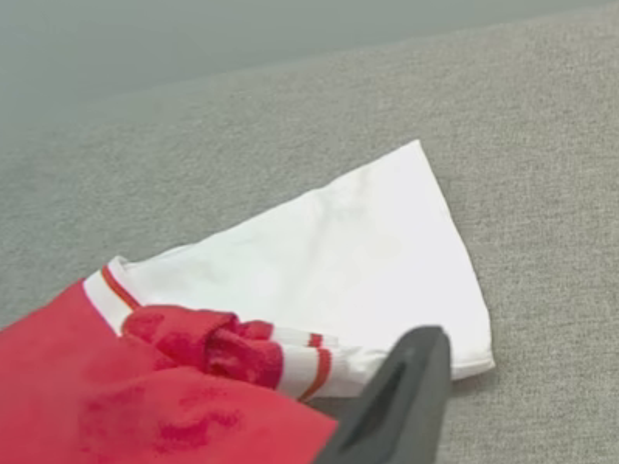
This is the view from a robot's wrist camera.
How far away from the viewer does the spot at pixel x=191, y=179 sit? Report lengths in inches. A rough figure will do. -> 15in
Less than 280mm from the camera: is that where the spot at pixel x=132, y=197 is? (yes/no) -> No
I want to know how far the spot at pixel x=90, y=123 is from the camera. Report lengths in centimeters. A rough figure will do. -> 50cm
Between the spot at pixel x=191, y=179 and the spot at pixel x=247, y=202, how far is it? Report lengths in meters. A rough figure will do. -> 0.05m
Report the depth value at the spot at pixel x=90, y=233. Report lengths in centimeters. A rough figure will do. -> 39cm
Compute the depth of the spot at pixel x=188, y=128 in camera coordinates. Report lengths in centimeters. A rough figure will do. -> 44cm
